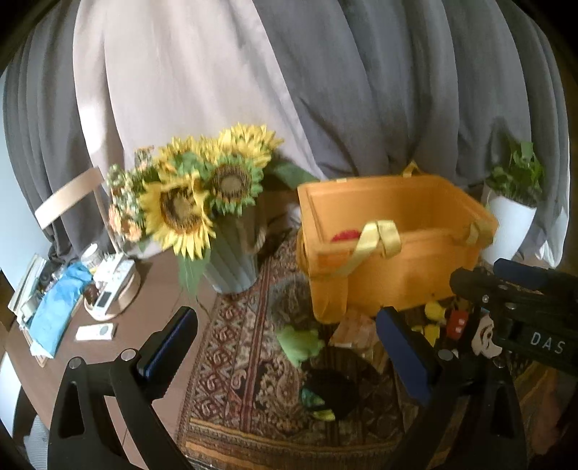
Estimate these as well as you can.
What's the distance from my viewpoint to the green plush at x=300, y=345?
It's about 24.4 centimeters away.
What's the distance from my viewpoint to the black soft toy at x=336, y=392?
It's about 18.0 centimeters away.
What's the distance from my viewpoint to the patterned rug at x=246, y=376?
It's about 25.8 centimeters away.
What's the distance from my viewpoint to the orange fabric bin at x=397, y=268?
It's about 25.9 centimeters away.
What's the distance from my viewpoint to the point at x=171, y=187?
It's about 20.1 centimeters away.
